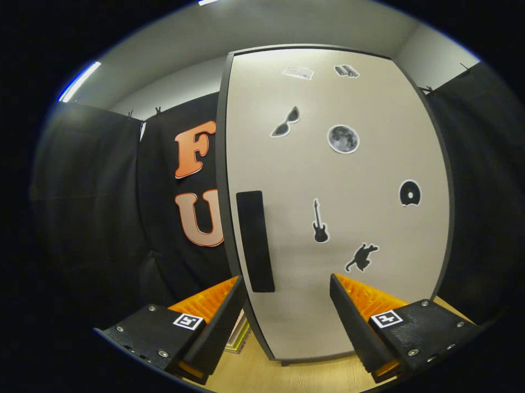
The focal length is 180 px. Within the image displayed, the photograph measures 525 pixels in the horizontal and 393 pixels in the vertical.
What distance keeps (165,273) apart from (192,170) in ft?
1.842

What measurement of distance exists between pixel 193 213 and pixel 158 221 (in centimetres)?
20.8

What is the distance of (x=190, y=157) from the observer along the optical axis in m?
0.675

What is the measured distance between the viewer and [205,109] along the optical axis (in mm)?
689

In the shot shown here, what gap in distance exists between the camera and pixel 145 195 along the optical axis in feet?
2.354

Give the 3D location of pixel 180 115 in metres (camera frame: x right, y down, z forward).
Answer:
(-0.401, -0.436, 0.708)

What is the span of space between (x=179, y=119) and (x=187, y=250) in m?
0.675

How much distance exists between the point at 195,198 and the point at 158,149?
352 millimetres

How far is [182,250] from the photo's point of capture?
67.7 centimetres

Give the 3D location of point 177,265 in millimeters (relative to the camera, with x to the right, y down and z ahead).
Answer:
(-386, 341, 679)

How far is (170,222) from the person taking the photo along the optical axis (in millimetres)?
690

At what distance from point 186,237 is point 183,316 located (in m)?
0.667

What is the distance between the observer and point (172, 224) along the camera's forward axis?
688 mm

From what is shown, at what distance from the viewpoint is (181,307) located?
0.276 ft

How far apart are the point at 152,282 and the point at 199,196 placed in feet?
1.940

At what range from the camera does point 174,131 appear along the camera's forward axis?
705mm

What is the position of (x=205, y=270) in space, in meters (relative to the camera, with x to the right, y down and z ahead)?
(-0.246, 0.343, 0.657)

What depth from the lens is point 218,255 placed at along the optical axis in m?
0.649
